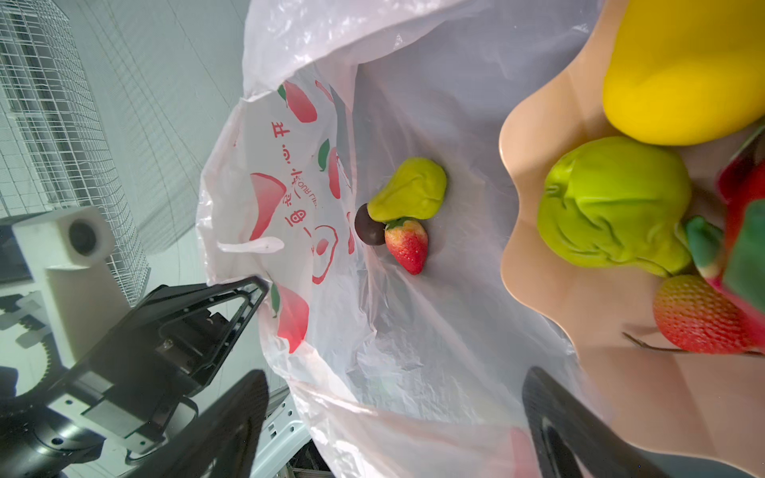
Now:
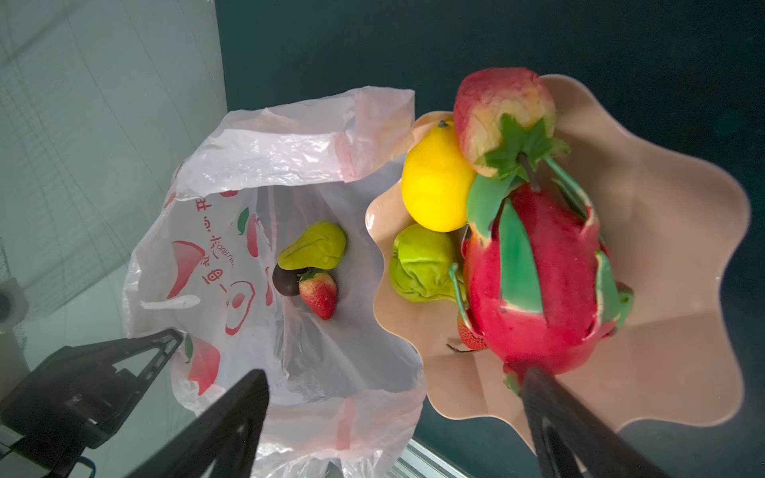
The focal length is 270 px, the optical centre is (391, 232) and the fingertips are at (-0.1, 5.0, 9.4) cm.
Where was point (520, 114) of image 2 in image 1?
out of view
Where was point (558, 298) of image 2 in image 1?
out of view
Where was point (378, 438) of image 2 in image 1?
out of view
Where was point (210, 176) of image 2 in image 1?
[282, 34]
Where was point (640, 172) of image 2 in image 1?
out of view
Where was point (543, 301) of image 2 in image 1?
out of view
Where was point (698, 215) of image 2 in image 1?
out of view
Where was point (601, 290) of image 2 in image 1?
out of view
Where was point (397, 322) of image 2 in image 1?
[534, 292]
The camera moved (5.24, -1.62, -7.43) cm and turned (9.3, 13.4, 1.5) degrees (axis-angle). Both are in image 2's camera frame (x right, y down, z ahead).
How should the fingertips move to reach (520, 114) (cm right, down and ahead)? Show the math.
In image 1: out of view, so can't triangulate
Depth ≈ 12.6 cm
Right of the camera ≈ 6.0 cm
Down from the camera ≈ -5.2 cm
Offset = (right, down, depth) - fingertips = (6.0, -5.2, 12.6) - (-0.1, 5.0, 9.4) = (6.1, -10.2, 3.2) cm
Would closing now pinch that exact spot? no
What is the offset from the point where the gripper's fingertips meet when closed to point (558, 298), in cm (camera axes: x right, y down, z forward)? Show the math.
In image 1: out of view, so can't triangulate
Depth ≈ 14.6 cm
Right of the camera ≈ 9.0 cm
Down from the camera ≈ 3.3 cm
Offset = (right, down, depth) - fingertips = (9.0, 3.3, 14.6) - (-0.1, 5.0, 9.4) = (9.1, -1.7, 5.2) cm
Would closing now pinch that exact spot? no
